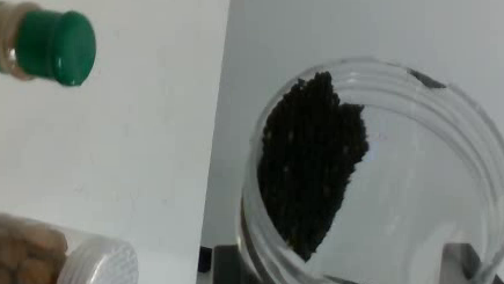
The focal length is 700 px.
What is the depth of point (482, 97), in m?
1.005
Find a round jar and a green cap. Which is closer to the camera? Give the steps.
Round jar: pixel (28, 277), depth ≈ 37.1 cm
Green cap: pixel (57, 43), depth ≈ 32.7 cm
Comparison: 32.7 < 37.1
Closer: green cap
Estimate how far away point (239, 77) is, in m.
1.125
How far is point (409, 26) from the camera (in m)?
1.014
